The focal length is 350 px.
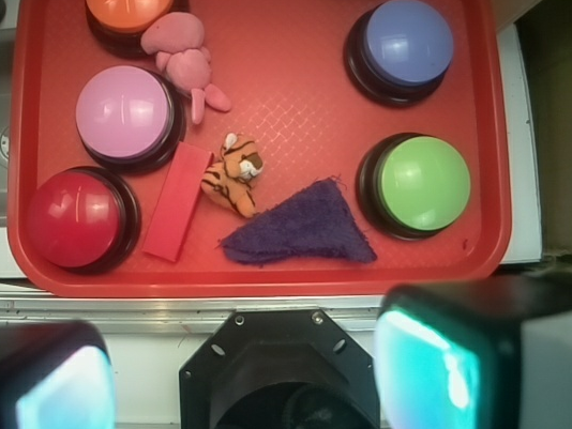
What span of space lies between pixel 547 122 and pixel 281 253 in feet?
0.908

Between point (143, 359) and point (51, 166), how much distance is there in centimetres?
17.7

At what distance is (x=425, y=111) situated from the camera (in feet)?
1.025

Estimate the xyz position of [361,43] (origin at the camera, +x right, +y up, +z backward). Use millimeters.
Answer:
(61, 136, -283)

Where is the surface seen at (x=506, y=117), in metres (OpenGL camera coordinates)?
(0.207, 0.091, -0.339)

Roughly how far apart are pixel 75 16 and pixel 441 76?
31.6 cm

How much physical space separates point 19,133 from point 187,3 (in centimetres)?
17.2

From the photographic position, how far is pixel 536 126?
0.344 m

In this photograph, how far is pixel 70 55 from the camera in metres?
0.275

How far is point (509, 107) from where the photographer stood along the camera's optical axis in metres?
0.341

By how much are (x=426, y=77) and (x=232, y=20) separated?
16.6 centimetres

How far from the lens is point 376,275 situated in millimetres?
294

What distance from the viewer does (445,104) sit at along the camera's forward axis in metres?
0.316

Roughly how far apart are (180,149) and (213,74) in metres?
0.073

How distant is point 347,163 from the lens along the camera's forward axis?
0.979 ft

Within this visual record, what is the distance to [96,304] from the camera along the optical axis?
27.0 cm

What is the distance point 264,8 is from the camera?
29.8 centimetres

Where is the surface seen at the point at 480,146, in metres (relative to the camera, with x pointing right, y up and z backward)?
(0.171, 0.060, -0.319)
